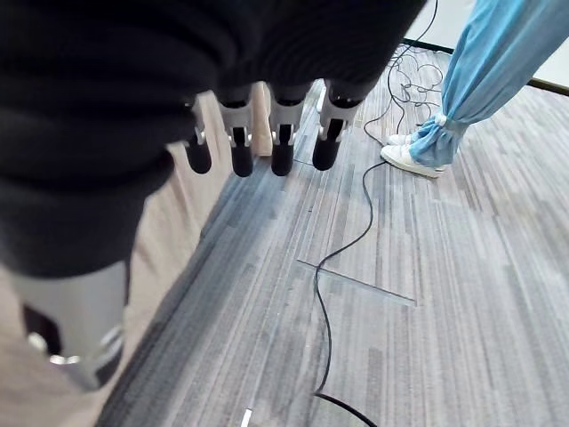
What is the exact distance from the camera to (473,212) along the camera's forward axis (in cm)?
100.1

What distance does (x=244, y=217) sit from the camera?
84.9cm

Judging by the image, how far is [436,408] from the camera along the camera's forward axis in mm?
539

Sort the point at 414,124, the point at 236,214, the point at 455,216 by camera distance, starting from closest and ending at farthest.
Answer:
the point at 236,214 < the point at 455,216 < the point at 414,124

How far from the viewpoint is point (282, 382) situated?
54.3cm

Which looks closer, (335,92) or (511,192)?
(335,92)

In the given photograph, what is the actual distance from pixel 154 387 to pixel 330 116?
0.571 meters

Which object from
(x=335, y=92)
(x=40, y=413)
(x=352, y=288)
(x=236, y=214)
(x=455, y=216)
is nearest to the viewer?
(x=335, y=92)

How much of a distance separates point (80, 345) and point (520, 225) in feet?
4.185

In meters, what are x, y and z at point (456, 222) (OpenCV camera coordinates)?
(0.606, -0.023, 0.950)

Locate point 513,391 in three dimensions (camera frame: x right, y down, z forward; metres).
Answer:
(0.488, 0.337, 0.574)

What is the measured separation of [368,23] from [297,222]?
798mm

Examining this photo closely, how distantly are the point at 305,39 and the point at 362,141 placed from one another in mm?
1303

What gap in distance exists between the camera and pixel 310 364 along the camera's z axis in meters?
0.572

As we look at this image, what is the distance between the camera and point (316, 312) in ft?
2.151

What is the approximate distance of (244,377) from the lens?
1.772 ft

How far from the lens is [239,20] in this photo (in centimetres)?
5.7

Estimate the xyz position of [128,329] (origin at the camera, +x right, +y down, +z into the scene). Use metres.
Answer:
(-0.190, 0.127, 0.354)

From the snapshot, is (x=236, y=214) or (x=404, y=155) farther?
(x=404, y=155)

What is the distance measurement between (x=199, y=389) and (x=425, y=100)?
1879 millimetres

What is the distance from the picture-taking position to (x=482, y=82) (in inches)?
34.29

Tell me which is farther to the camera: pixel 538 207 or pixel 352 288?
pixel 538 207

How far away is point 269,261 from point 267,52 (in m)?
0.690
